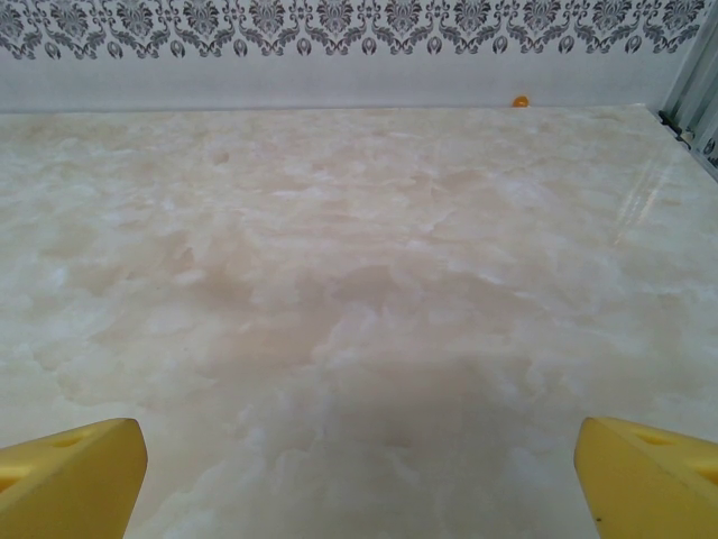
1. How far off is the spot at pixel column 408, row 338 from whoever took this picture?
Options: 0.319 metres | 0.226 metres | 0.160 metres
0.226 metres
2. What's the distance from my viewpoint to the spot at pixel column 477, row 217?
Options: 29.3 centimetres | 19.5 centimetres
29.3 centimetres
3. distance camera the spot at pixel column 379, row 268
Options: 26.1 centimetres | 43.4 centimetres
26.1 centimetres
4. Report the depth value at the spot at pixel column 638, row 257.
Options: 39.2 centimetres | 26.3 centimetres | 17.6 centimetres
26.3 centimetres
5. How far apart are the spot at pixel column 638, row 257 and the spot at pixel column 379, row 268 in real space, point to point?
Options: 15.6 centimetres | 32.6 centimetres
15.6 centimetres
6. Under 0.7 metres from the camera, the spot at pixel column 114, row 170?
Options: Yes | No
Yes
